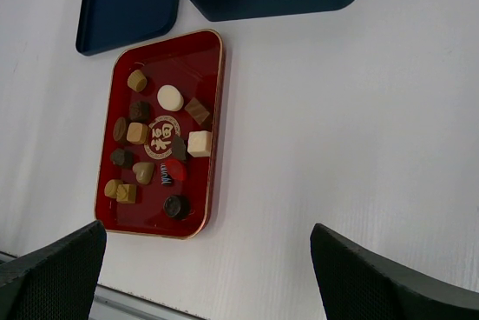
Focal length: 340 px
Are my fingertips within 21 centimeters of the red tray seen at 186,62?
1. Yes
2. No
2

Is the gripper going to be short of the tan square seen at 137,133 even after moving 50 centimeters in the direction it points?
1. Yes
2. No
2

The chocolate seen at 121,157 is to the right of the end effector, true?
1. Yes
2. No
2

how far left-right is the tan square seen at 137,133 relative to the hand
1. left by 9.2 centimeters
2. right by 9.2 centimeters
1

